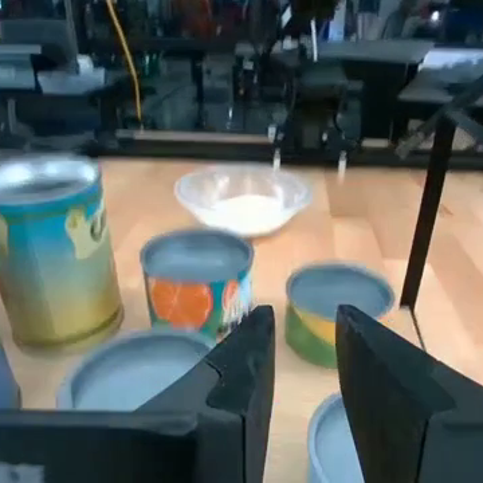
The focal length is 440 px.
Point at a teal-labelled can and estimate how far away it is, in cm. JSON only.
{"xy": [197, 260], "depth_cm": 26.3}
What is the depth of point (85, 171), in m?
0.258
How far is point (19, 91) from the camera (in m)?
1.934
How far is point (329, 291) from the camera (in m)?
0.282
